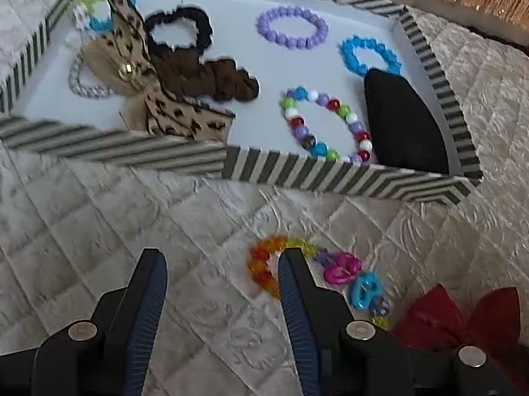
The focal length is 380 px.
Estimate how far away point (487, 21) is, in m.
0.439
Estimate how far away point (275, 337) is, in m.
0.180
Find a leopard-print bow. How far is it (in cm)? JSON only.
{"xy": [118, 60], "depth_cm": 24.8}
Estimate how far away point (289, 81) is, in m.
0.294
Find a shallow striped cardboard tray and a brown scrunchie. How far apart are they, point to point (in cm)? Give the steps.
Shallow striped cardboard tray: pixel (218, 160), depth ≈ 21.6 cm
Brown scrunchie: pixel (218, 80), depth ≈ 25.1 cm
Difference across the image ≈ 5.4 cm
Depth difference = 25.1 - 21.6 = 3.5 cm
Straight-line distance = sqrt(difference across the image^2 + depth difference^2) = sqrt(5.4^2 + 3.5^2) = 6.4 cm
